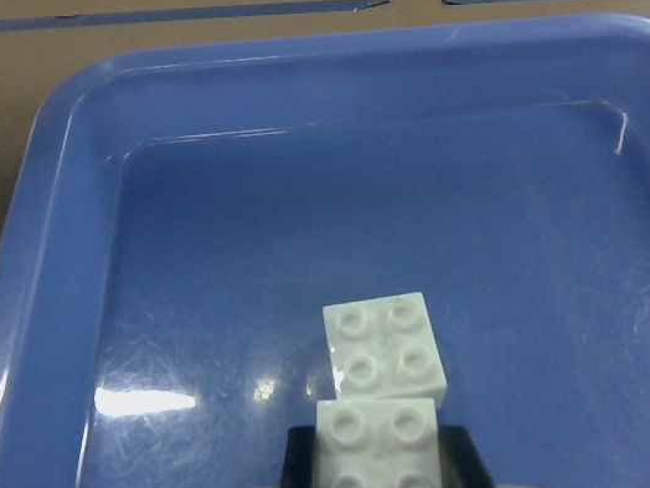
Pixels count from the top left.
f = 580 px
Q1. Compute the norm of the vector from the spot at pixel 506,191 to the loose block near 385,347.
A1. Best guess: 94 mm.

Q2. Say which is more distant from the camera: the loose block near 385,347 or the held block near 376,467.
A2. The loose block is the farther one.

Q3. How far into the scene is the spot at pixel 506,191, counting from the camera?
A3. The camera is 229 mm from the spot at pixel 506,191.

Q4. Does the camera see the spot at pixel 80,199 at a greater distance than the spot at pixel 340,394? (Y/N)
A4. Y

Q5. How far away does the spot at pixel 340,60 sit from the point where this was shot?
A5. Its depth is about 236 mm.

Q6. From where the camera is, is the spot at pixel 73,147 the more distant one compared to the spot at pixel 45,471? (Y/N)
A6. Y

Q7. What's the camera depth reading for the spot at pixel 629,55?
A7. It's about 239 mm away.

